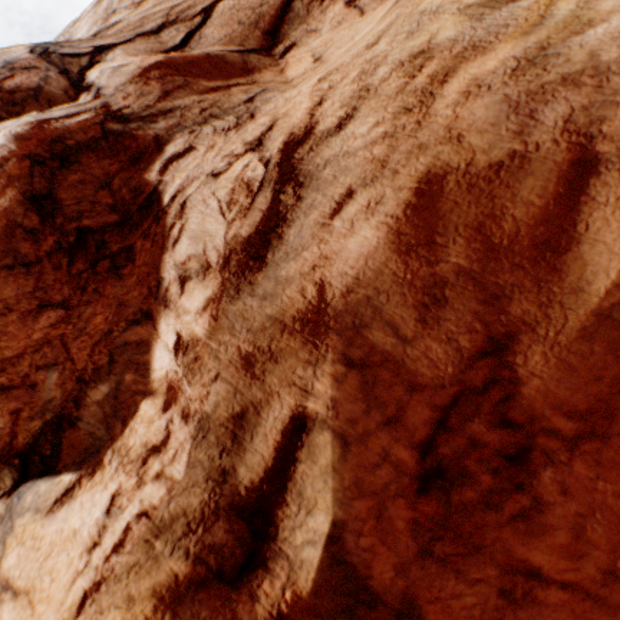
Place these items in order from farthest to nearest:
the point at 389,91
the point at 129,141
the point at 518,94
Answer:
the point at 129,141 > the point at 389,91 > the point at 518,94

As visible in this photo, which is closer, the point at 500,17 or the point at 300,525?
the point at 300,525

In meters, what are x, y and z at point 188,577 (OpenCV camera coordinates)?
(-1.11, 2.47, 4.21)

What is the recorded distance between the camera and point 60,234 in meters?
6.80

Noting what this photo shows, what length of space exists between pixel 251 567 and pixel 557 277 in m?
3.82

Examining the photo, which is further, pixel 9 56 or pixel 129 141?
pixel 9 56

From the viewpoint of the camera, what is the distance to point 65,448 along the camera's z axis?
639 cm

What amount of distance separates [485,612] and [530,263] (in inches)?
119

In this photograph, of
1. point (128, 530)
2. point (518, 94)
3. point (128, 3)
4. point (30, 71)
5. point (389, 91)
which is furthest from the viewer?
point (128, 3)

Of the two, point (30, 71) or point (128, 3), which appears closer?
point (30, 71)

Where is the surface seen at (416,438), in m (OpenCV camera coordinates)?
(1.00, 1.20, 4.21)

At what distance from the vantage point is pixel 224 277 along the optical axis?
17.5ft

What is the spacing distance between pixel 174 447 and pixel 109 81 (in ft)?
22.0

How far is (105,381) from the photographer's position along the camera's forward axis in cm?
616

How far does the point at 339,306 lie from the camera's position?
458cm

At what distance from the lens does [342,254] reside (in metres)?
4.69

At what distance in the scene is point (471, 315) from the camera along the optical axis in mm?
4133

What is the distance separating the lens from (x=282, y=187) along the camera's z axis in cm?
538

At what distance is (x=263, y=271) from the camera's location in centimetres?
512

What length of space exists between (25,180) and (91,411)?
11.4 feet

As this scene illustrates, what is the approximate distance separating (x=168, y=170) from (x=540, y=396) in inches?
217

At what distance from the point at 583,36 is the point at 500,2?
173cm

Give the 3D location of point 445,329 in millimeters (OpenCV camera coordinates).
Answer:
(1263, 184, 4212)
